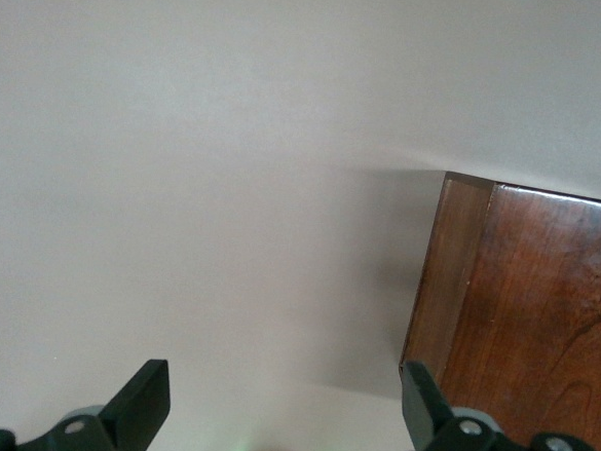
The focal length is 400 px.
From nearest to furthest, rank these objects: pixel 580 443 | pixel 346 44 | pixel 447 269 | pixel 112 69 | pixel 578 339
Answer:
pixel 580 443 → pixel 578 339 → pixel 447 269 → pixel 346 44 → pixel 112 69

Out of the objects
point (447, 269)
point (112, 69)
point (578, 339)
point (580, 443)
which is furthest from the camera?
point (112, 69)

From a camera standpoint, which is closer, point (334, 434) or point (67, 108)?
point (67, 108)

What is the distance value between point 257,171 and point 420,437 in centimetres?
55.9

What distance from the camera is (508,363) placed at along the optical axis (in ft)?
1.452

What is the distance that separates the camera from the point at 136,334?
28.68 inches

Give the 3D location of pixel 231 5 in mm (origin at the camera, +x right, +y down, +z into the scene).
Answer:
(-104, -334, 609)

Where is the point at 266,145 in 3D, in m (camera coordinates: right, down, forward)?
(-0.054, -0.128, 0.641)

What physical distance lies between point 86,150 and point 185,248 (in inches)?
9.11

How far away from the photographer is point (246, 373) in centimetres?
71.9

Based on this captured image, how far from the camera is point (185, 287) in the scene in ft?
2.300

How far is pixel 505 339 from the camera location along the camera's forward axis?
438mm

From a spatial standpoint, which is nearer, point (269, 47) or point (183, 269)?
point (269, 47)

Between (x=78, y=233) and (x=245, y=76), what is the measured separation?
399 millimetres

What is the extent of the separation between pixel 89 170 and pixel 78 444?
0.670 meters

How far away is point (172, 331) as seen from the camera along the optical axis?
719 mm

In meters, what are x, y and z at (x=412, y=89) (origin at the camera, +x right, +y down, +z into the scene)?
(0.170, -0.206, 0.601)

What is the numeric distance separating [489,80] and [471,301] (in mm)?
349

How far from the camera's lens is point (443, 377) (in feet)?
1.494

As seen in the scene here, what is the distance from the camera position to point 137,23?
0.629m

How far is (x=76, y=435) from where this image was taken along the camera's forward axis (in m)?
0.105

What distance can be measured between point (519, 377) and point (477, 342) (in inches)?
2.58

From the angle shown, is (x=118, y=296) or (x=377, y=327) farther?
(x=118, y=296)
